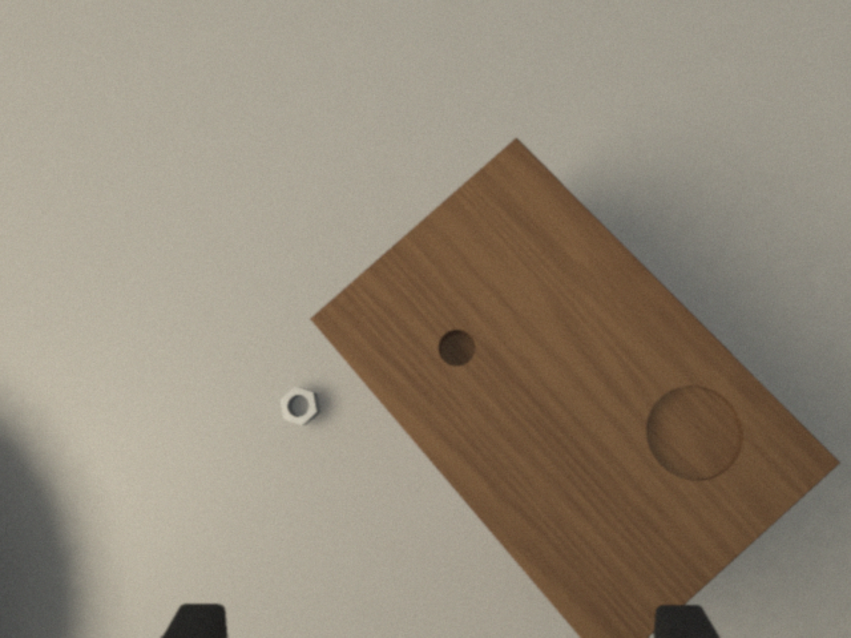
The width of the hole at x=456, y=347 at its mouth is 0.011 m.
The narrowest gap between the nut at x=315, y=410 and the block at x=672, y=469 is 0.023 m.
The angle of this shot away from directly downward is 11 degrees.
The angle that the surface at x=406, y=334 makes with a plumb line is 90 degrees.
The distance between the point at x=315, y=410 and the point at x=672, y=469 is 0.128 m.
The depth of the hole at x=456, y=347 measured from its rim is 0.010 m.
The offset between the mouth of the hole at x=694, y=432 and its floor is 0.003 m.
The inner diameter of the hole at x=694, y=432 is 0.025 m.
